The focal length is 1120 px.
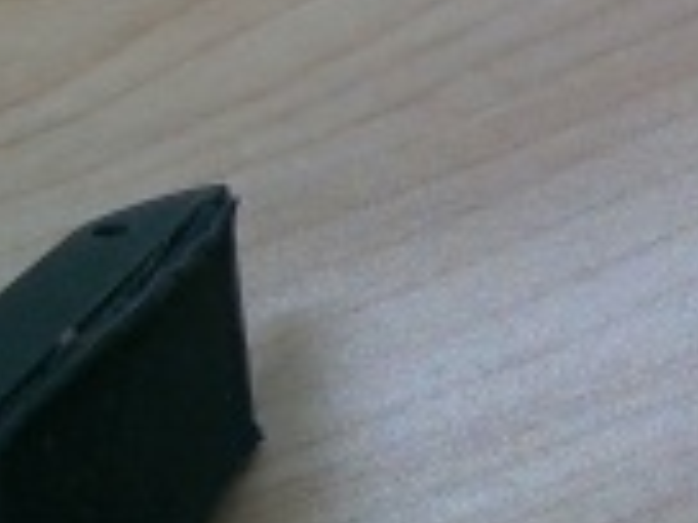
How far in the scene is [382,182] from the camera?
114 millimetres

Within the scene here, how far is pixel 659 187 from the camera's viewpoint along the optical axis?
108 millimetres

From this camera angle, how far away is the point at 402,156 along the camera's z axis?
11.5 centimetres

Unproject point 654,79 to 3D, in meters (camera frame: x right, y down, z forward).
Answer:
(0.032, -0.019, 0.113)

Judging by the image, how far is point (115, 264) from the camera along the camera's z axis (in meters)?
0.080

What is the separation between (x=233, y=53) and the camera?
12.4cm

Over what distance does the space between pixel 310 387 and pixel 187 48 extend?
0.042 m

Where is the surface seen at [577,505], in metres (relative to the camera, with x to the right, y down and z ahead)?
(0.020, 0.021, 0.098)

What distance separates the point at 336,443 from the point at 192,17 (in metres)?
0.051

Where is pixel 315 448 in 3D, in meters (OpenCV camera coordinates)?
(-0.002, 0.017, 0.105)

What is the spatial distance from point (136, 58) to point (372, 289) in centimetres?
3.8

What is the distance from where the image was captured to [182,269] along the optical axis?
0.080m

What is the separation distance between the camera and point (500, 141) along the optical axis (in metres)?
0.114

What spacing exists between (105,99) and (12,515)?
0.224 feet

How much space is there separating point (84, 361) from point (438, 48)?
0.062m

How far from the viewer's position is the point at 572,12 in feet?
0.387

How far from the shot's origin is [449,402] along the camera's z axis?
0.341ft

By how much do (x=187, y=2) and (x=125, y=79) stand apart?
11 mm
